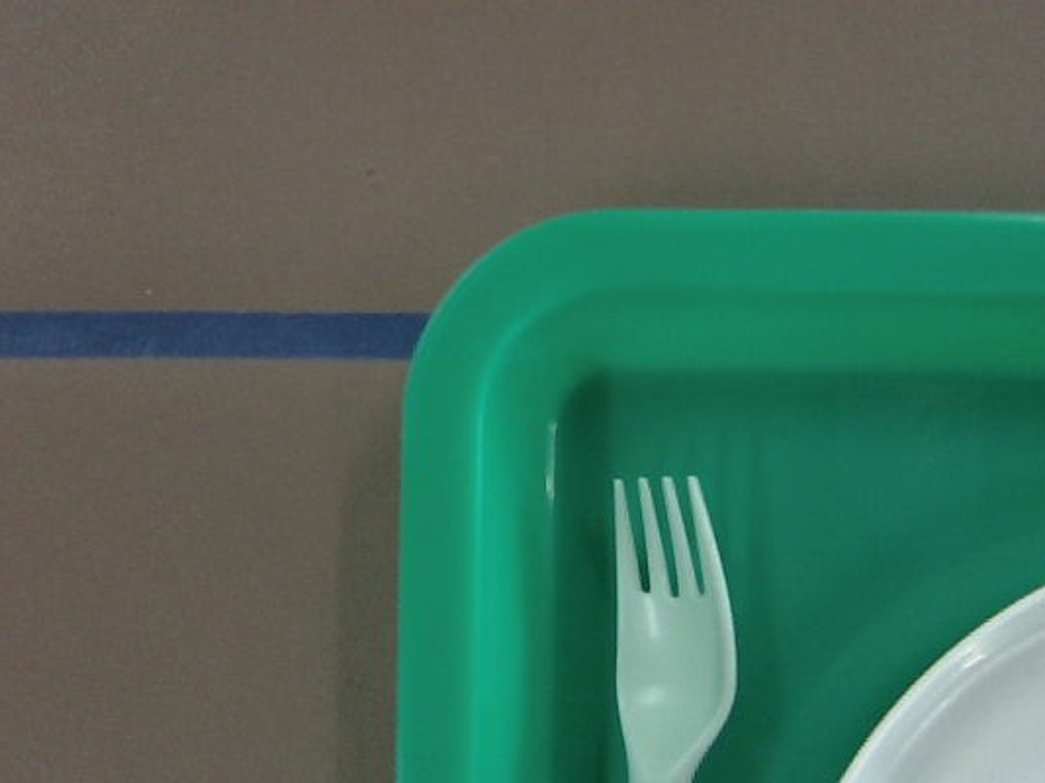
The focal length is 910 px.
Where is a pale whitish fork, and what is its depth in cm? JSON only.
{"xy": [674, 625], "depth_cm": 17.8}
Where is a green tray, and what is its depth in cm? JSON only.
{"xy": [930, 412], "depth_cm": 18.4}
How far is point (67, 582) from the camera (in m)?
0.19
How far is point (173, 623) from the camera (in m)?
0.19
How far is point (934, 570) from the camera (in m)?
0.18
